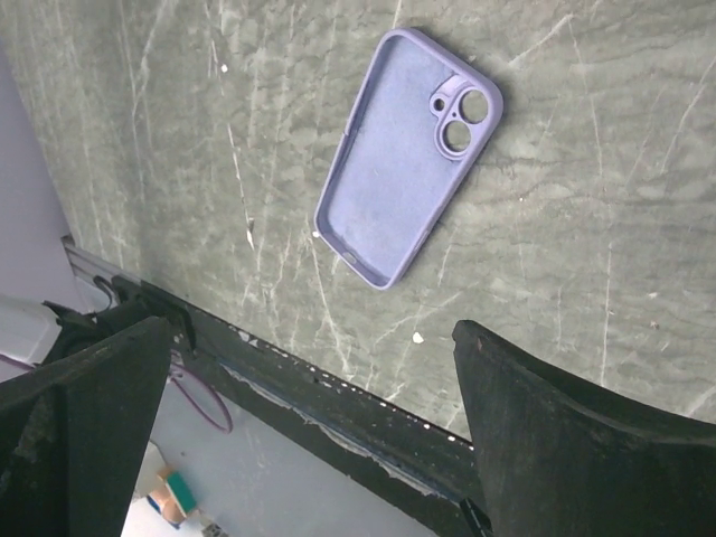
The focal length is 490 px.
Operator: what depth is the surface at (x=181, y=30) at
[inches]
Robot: Approximately 14.6 inches.
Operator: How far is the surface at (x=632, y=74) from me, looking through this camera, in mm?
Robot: Approximately 200 millimeters.
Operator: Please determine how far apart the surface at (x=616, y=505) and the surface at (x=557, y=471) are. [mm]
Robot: Approximately 17 millimeters.
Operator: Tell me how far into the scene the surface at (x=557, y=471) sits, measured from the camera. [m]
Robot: Approximately 0.082 meters.
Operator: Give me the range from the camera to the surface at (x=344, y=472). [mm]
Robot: Approximately 473 millimeters.
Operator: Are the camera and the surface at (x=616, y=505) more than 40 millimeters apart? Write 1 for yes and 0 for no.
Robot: 1
